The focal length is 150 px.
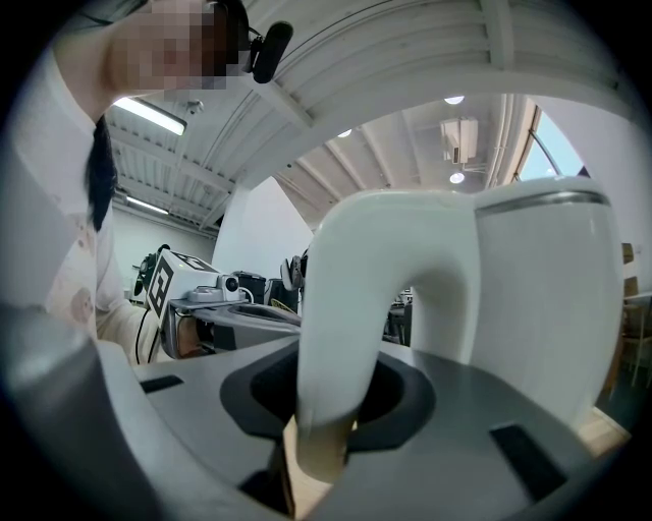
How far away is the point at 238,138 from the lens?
155.8 centimetres

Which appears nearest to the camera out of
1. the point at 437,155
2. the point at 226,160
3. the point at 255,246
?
the point at 226,160

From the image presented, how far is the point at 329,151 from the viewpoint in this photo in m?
5.029

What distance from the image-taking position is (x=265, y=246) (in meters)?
3.052

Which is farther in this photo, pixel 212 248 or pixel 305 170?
pixel 305 170

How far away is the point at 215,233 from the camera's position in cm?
436.3

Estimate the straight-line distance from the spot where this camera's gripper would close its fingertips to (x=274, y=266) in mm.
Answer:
3380

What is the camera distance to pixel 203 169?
2002 millimetres

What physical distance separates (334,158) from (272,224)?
4.062m

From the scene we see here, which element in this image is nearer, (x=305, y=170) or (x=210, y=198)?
(x=210, y=198)

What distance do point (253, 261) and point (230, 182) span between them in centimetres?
153.9

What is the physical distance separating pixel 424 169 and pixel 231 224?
6713 mm

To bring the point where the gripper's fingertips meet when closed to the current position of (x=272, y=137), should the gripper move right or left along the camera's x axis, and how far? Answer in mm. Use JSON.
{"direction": "left", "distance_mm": 697}

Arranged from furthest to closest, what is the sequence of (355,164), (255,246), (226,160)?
(355,164), (255,246), (226,160)

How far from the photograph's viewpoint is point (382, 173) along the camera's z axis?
5872 millimetres

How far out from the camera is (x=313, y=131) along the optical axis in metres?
1.323

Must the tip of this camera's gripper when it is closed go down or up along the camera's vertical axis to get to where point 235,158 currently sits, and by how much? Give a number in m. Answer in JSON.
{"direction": "up", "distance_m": 1.607}

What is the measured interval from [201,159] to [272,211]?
1.788 metres

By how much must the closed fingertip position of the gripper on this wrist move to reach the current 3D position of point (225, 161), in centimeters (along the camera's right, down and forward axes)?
(-161.6, -162.0, 181.8)

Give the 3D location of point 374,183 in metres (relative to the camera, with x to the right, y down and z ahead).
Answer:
(2.128, -3.533, 6.528)

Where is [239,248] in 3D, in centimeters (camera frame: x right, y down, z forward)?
(-153.3, -19.6, 245.8)

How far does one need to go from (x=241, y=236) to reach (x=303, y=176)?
5017 millimetres

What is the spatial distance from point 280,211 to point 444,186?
6762 millimetres

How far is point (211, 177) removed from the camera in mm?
2141

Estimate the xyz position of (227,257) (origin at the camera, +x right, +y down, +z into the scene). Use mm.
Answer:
(-1546, -32, 2126)

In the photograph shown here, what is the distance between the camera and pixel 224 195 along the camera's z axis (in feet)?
8.330

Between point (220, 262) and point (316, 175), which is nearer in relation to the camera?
point (220, 262)
